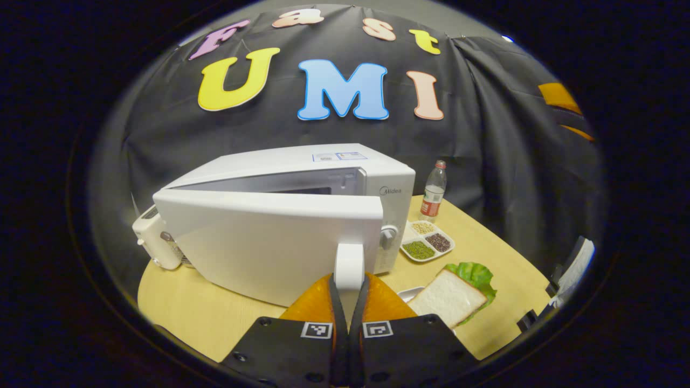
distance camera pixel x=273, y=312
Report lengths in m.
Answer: about 0.244 m
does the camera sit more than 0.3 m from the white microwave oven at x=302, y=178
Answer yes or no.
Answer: no
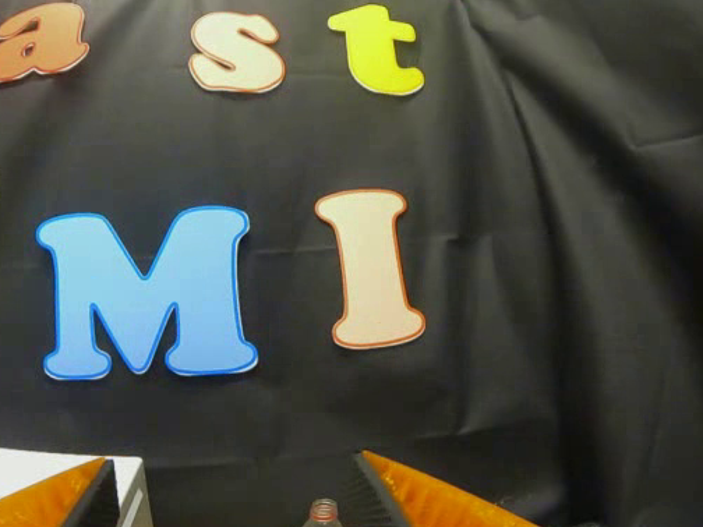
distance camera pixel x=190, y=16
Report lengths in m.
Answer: about 0.735 m
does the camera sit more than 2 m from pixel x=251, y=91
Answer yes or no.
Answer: no
